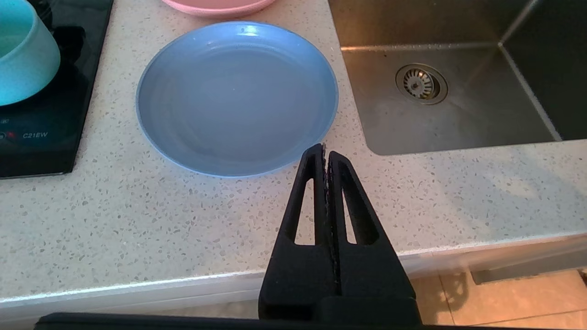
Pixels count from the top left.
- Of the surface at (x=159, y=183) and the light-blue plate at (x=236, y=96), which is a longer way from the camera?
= light-blue plate at (x=236, y=96)
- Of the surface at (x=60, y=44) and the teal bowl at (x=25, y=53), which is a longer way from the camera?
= surface at (x=60, y=44)
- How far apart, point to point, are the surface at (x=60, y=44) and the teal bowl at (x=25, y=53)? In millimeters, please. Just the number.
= 69
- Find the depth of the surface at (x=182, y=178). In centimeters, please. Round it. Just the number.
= 26
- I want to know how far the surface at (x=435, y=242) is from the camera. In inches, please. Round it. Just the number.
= 10
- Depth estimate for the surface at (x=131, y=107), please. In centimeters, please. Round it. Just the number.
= 30
